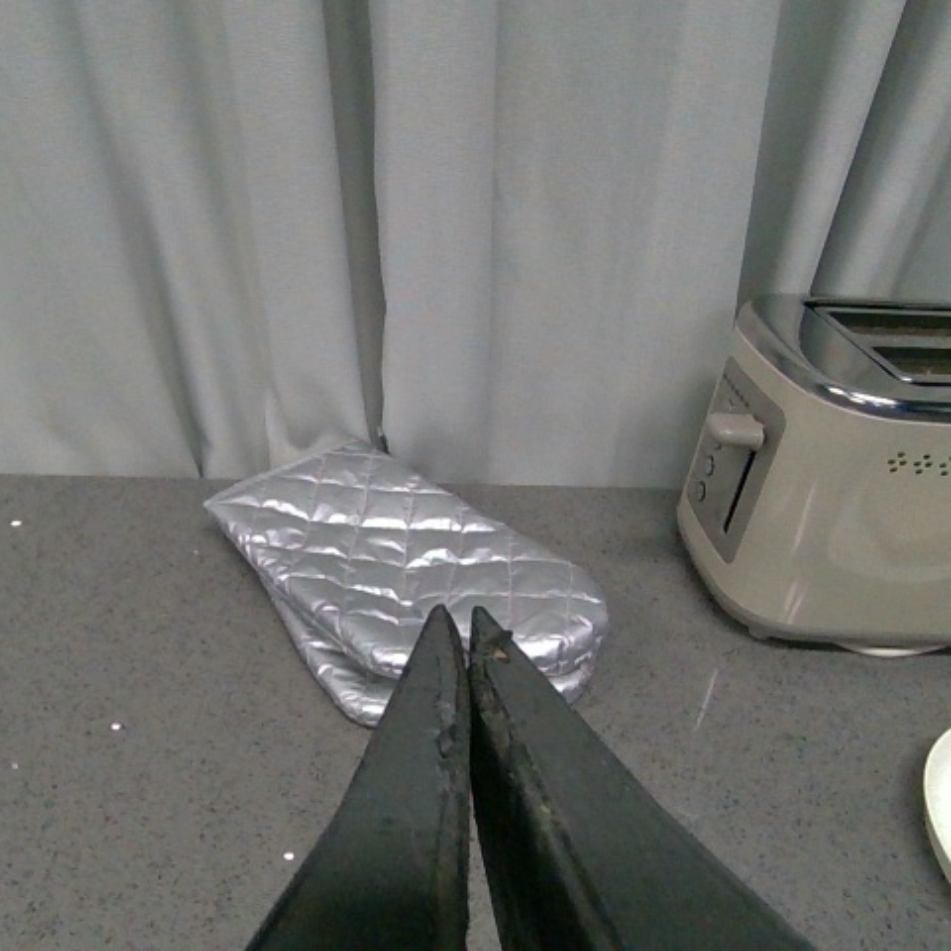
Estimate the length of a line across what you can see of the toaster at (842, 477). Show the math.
Actual size: about 23.1 cm
Edge pixels: (842, 300), (842, 644)
Size in the image = 644 - 300 = 344 px
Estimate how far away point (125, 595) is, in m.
0.54
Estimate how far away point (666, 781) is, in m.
0.42
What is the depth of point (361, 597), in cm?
48.1
